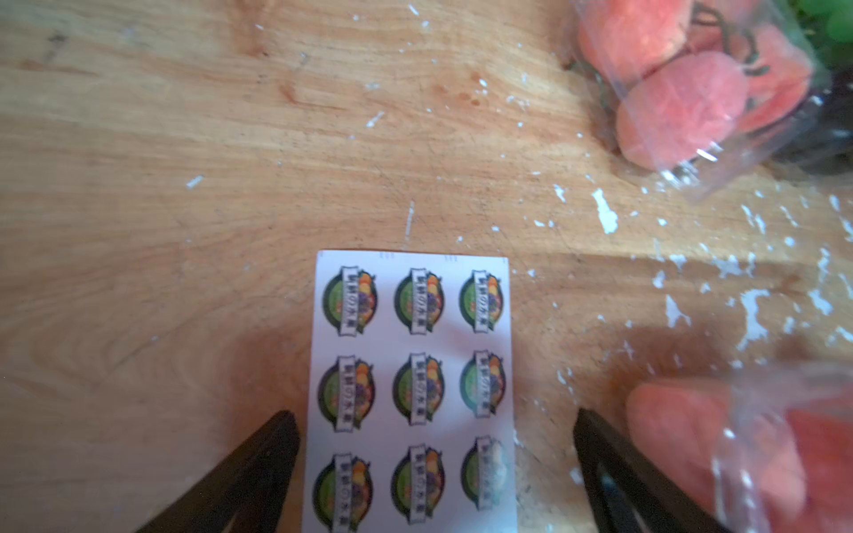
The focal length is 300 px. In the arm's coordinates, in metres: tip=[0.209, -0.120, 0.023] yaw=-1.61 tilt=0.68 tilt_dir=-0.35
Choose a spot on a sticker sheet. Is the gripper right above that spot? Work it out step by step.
Sticker sheet: pixel (410, 463)
Where the gripper would land: (423, 414)
Gap right in the picture ≈ -0.004 m
Gap up in the picture ≈ -0.015 m
Picture right, in the arm's axes = (cos(yaw), sin(yaw)) = (cos(-1.61), sin(-1.61)) = (-0.039, -0.999)
Picture up, in the arm's axes = (-sin(yaw), cos(yaw)) = (0.999, -0.039)
Move = gap right * picture right + gap up * picture up = -0.004 * (-0.039, -0.999) + (-0.015) * (0.999, -0.039) = (-0.015, 0.005) m
Target = tip + move = (0.209, -0.120) + (-0.015, 0.005) = (0.194, -0.115) m
Distance to move = sqrt((-0.015)^2 + 0.005^2) = 0.016 m
Lined up (within 0.02 m)? 0.016 < 0.02, so yes
